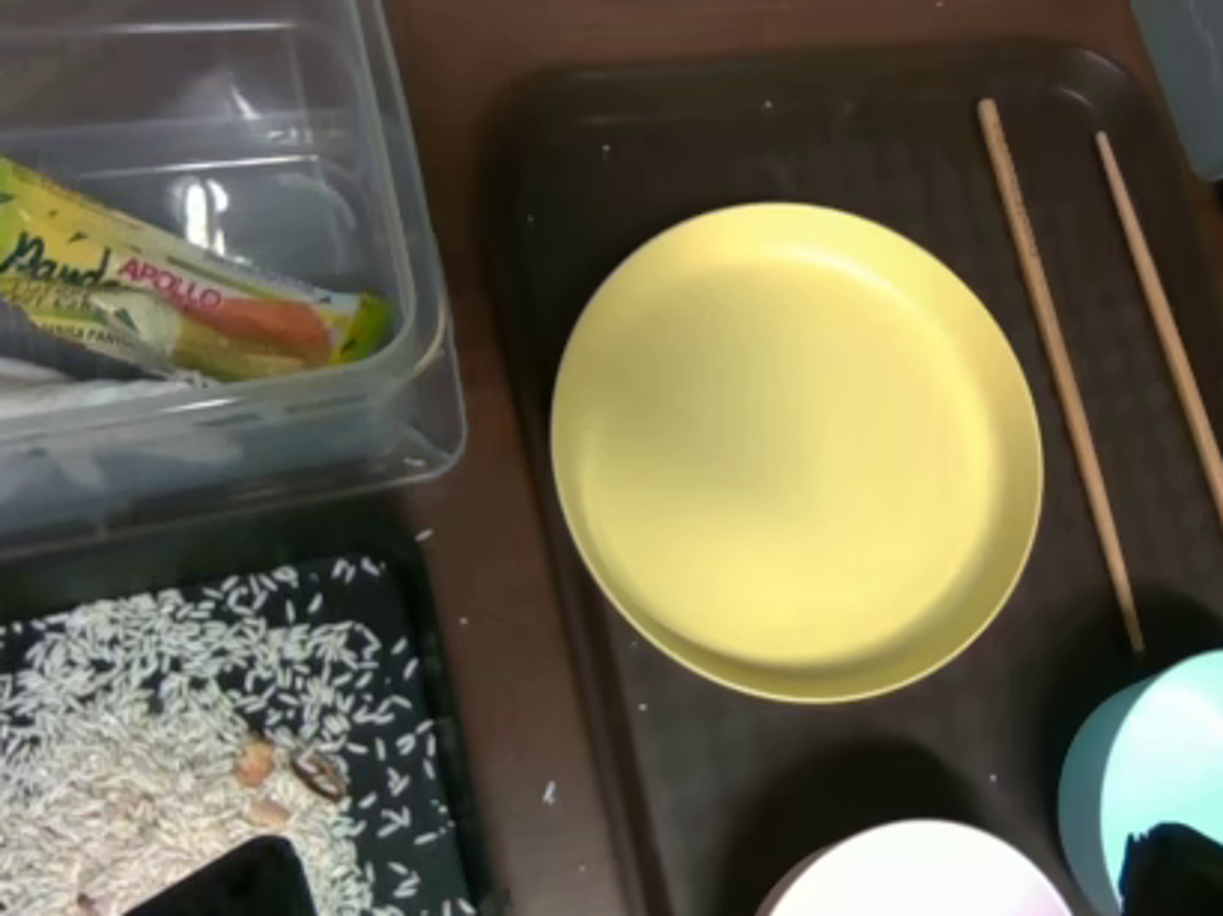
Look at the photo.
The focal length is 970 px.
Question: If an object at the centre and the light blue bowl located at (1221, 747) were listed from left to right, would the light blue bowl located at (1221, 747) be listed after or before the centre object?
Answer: After.

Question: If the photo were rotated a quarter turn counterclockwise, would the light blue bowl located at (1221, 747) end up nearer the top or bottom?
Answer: Top.

